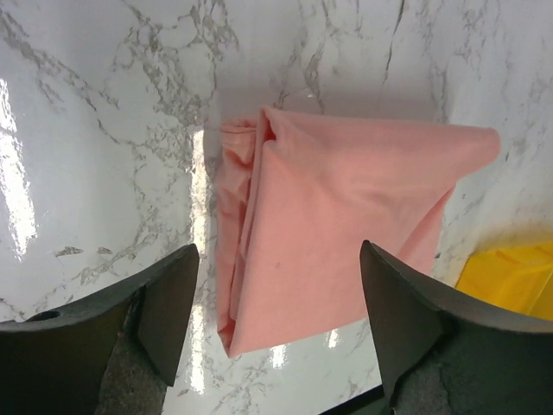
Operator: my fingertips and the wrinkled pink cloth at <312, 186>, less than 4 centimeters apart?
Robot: no
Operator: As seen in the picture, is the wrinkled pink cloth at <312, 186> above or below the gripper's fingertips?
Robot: above
